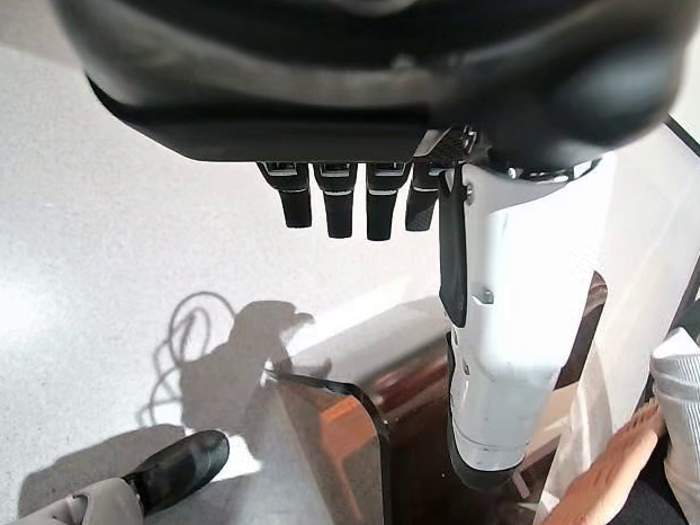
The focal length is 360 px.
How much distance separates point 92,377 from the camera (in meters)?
0.478

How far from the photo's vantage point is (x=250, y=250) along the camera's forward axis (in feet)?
1.996

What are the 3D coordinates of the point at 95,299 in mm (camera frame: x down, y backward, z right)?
(51, -515, -352)

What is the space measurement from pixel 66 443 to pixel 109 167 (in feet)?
1.316

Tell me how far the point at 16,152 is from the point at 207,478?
55.5 cm

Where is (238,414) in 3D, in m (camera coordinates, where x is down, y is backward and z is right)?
(0.209, -0.509, -0.154)

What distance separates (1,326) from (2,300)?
0.035m

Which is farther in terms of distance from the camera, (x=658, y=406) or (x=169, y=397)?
(x=169, y=397)

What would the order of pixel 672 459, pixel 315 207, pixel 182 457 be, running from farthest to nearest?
pixel 315 207 > pixel 182 457 > pixel 672 459

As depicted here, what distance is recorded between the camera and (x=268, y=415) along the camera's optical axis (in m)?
0.519

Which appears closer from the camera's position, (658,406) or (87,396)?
(658,406)

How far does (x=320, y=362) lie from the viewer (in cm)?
56.9

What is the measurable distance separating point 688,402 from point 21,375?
66.2 centimetres

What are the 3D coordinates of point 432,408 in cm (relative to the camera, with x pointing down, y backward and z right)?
(9.2, -22.7, 5.2)

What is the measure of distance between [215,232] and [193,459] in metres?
0.328

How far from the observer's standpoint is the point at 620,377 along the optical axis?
0.748m

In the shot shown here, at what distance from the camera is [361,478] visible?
520mm

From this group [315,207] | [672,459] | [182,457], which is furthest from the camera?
[315,207]

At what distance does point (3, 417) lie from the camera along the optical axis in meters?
0.439

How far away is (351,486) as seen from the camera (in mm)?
512

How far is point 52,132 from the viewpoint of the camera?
0.592 m

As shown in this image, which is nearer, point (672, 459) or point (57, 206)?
point (672, 459)

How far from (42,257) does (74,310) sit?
0.092 meters
